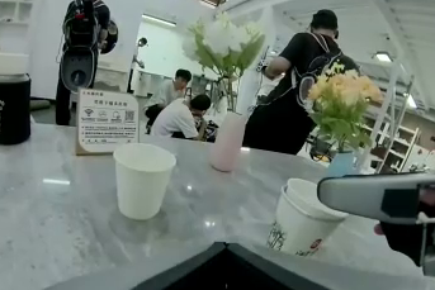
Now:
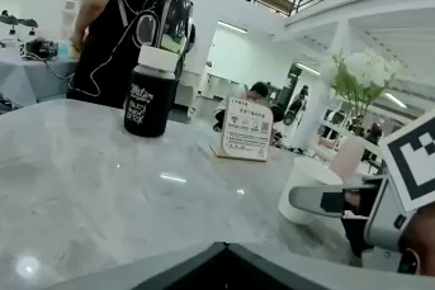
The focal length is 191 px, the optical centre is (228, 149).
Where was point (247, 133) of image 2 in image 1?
[107, 125]
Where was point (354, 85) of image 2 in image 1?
[212, 54]
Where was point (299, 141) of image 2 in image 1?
hidden
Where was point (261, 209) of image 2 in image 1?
[93, 205]
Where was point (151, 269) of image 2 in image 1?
on the gripper
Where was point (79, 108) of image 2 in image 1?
out of view
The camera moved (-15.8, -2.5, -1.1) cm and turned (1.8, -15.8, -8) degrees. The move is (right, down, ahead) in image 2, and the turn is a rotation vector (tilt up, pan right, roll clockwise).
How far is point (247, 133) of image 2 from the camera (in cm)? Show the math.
Same point in image 1: (107, 125)
Lens distortion: too large to triangulate
Depth by eye ≈ 37.7 cm
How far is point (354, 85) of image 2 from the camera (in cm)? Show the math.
Same point in image 1: (212, 54)
Lens distortion: too large to triangulate
Depth by eye ≈ 31.5 cm
